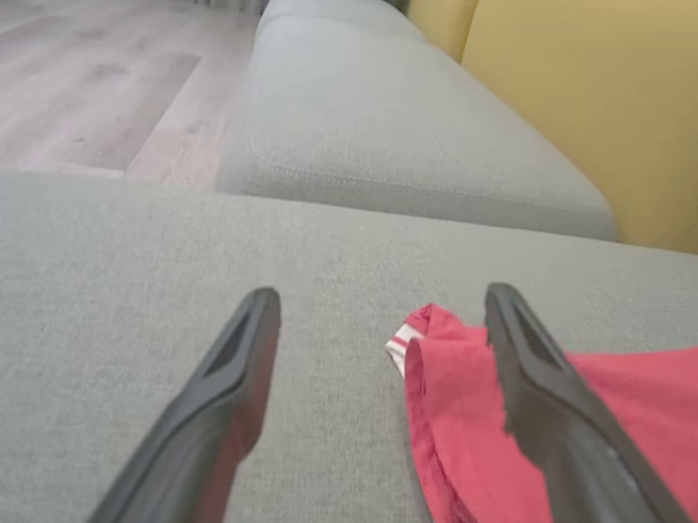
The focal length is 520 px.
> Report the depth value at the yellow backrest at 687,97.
Approximately 0.681 meters
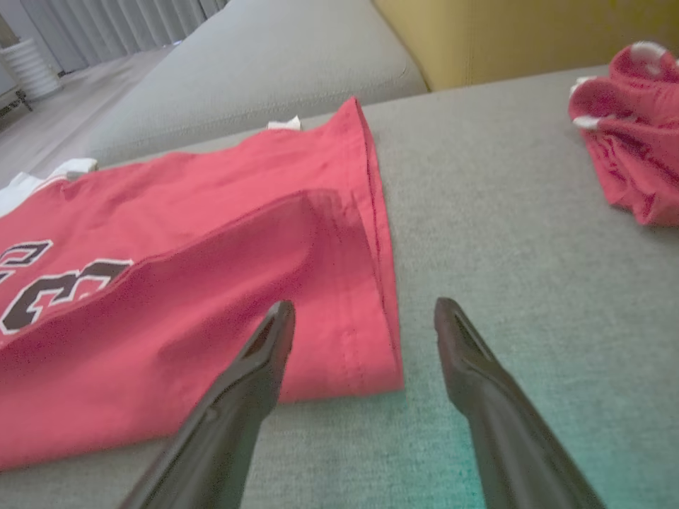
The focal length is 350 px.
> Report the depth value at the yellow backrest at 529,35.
Approximately 0.406 meters
